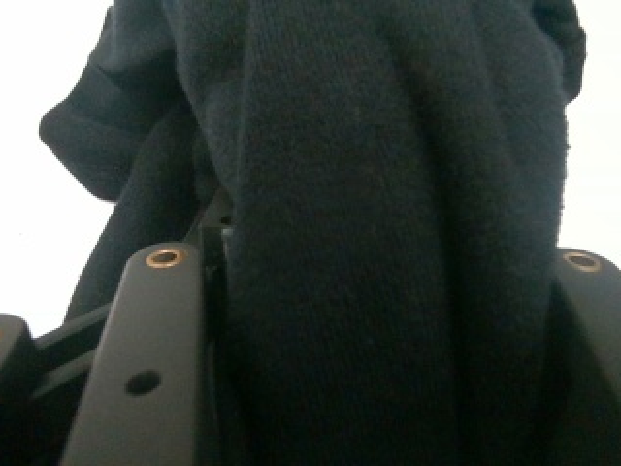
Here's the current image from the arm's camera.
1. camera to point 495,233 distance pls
5.9cm
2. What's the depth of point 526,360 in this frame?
6.2cm
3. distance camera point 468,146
5.9cm
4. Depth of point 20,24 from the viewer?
15.1cm
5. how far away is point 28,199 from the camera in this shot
13.6cm
